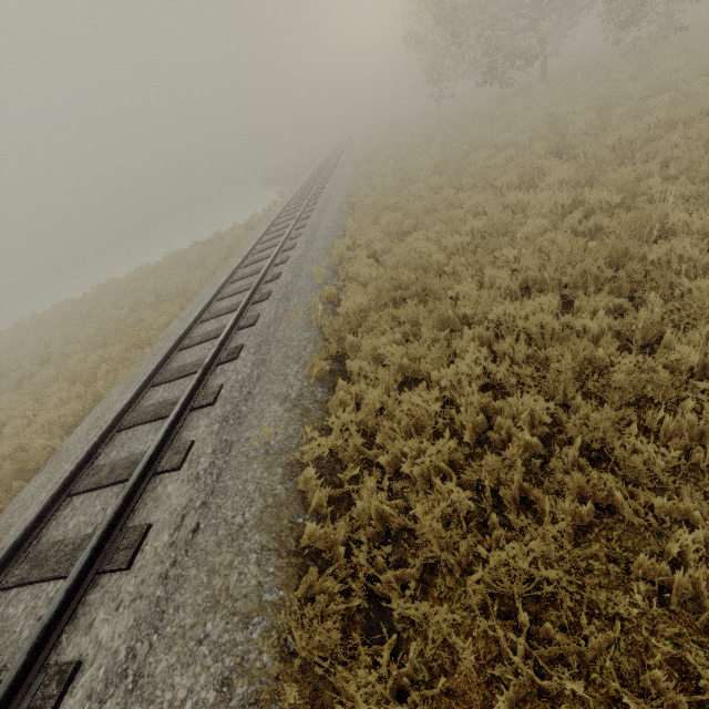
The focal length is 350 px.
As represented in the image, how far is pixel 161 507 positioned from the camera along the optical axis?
424cm

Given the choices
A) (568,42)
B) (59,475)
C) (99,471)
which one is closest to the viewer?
(99,471)

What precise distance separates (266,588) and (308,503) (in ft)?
3.01

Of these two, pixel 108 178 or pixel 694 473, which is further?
pixel 108 178

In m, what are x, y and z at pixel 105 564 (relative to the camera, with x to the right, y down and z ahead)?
(-2.65, 2.24, 3.78)

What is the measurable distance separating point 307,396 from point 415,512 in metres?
2.36

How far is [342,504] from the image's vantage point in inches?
159

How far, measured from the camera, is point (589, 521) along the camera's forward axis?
122 inches

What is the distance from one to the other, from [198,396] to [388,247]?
5992 millimetres

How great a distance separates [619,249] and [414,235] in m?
4.81

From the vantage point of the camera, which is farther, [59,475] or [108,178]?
[108,178]

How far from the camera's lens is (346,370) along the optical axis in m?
6.05

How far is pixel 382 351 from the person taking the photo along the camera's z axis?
564cm

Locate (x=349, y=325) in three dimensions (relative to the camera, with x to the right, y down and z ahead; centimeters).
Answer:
(-10, -59, 710)

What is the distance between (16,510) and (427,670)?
671 centimetres

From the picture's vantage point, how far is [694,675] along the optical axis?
2.23m

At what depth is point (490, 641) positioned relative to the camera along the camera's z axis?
2711 mm

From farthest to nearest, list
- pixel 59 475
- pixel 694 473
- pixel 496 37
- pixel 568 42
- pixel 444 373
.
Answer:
pixel 568 42, pixel 496 37, pixel 59 475, pixel 444 373, pixel 694 473

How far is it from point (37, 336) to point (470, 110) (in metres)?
28.3

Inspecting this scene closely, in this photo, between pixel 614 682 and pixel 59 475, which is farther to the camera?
pixel 59 475

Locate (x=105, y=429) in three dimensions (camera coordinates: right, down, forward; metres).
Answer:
(-4.16, 1.25, 5.93)

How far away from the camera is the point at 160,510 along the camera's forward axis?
422 cm

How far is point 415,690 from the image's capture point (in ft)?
8.70
